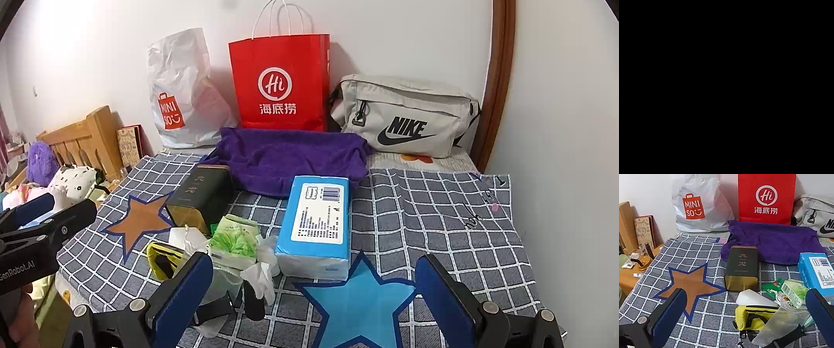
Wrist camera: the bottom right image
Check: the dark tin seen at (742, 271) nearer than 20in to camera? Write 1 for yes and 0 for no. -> 1
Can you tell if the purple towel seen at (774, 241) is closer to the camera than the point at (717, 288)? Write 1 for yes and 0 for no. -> 0
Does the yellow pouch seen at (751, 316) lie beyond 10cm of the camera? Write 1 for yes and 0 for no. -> 1
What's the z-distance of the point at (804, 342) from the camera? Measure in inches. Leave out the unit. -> 9.1
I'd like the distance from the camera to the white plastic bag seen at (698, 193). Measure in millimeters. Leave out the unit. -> 452
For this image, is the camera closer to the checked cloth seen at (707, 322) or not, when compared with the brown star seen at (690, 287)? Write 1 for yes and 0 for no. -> 1
